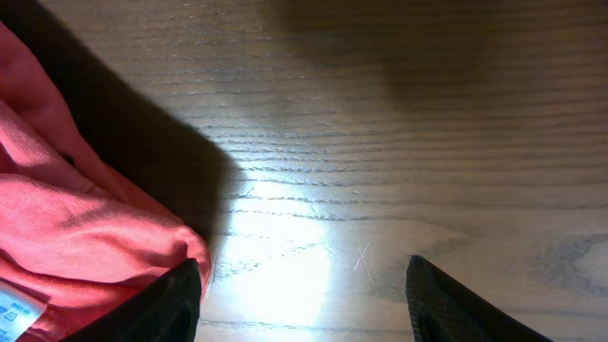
How far do the fingertips need to slide left or right to match up with the small white label, in cm? Number only. Positive means left.
=> +13.0
My hand camera: how far up or down to the small white label from my aim, in cm? Number only. Count down as positive.
=> +4.7
Please estimate how far the small white label lies ahead of the gripper tips along its pointing axis. Answer in cm. Number only.
=> 3.0
